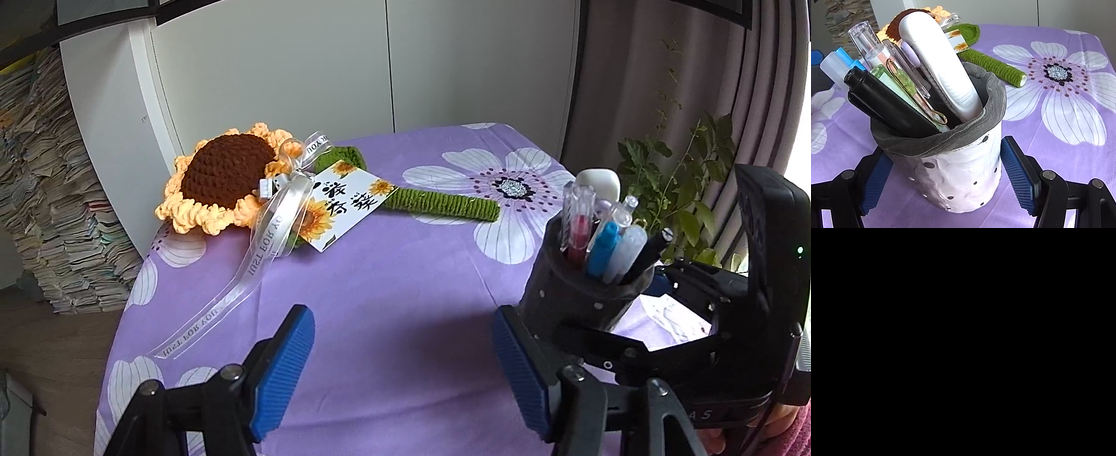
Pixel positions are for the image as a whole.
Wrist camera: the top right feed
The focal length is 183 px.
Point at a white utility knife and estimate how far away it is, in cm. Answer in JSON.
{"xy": [941, 68], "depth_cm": 8.4}
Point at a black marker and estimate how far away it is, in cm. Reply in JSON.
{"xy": [888, 103], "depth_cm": 6.7}
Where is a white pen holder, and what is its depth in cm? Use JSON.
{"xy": [965, 171], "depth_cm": 8.3}
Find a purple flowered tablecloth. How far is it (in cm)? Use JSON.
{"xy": [1068, 140], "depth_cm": 15.2}
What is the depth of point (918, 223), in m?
0.120
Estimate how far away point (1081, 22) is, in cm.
47.8
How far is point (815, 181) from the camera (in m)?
0.164
